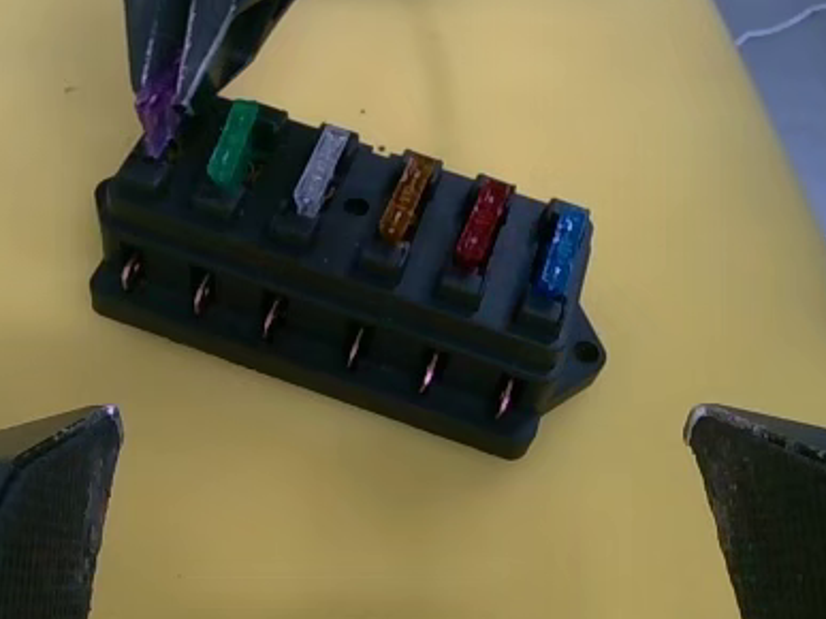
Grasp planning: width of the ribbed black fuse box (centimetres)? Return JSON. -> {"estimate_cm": 5.0}
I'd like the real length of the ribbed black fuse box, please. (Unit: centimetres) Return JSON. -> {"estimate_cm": 10.9}
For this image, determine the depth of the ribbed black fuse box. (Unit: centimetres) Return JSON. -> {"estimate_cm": 15.8}
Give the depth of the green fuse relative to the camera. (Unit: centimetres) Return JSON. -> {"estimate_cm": 16.0}
